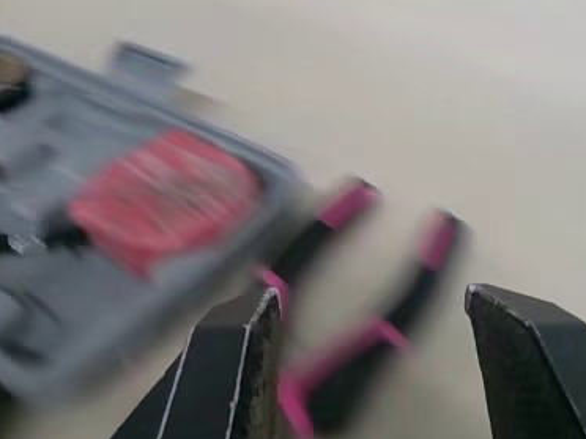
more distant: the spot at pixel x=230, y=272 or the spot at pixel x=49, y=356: the spot at pixel x=230, y=272
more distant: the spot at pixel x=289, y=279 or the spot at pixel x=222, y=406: the spot at pixel x=289, y=279
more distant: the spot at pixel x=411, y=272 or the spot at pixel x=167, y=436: the spot at pixel x=411, y=272
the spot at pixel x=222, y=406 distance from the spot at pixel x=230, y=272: 14.1 cm
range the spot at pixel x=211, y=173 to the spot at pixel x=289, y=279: 5.3 cm
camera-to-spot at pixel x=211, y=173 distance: 23.0 cm
